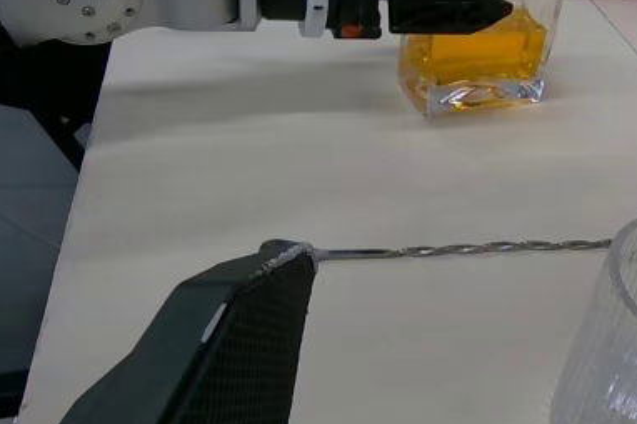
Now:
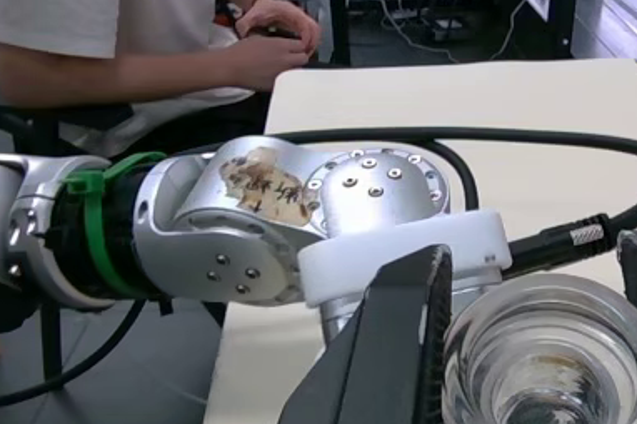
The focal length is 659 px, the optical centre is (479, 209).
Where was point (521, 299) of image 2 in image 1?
moved
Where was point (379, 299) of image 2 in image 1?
on the gripper
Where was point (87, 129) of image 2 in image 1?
out of view
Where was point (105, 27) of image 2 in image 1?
out of view
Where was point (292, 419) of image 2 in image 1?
on the gripper
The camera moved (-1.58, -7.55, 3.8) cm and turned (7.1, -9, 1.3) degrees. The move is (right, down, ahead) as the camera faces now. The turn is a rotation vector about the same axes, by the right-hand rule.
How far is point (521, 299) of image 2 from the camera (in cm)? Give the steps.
Same point in image 1: it moved, so can't triangulate
Depth by eye ~ 9.5 cm
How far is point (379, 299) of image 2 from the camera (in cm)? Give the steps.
Same point in image 1: it moves with the camera, so can't triangulate
Depth by eye ~ 7.6 cm
